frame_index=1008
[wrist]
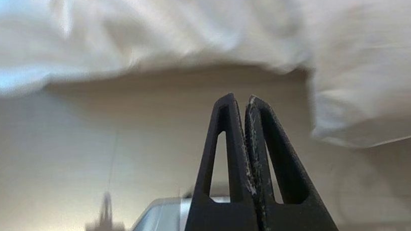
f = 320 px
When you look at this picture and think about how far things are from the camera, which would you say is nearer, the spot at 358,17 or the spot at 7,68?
It looks like the spot at 358,17 is nearer.
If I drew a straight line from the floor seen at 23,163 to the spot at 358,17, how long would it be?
131.0 cm or so.
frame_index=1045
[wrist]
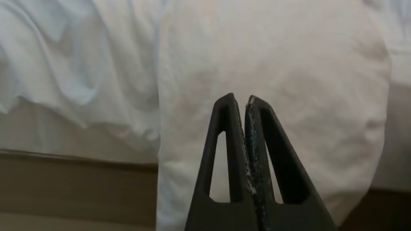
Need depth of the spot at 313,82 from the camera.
Roughly 43.7 cm.
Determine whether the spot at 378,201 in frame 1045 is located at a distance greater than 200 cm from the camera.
no
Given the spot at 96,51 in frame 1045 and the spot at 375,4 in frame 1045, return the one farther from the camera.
The spot at 375,4 in frame 1045, by depth.
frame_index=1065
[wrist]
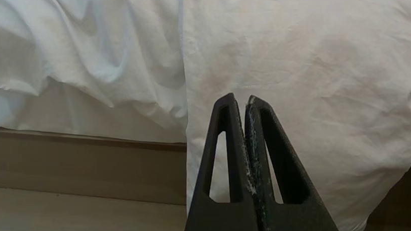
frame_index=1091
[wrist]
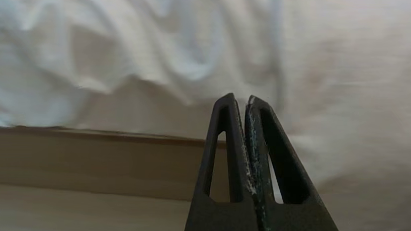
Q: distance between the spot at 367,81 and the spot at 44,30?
Just about 47.0 cm.
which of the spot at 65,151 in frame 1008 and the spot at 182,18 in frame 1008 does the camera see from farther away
It's the spot at 65,151 in frame 1008.
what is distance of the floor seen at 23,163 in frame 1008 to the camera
128.7 cm.
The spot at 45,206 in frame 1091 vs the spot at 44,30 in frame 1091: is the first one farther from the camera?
yes
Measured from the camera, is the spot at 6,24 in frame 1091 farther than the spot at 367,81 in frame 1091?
yes
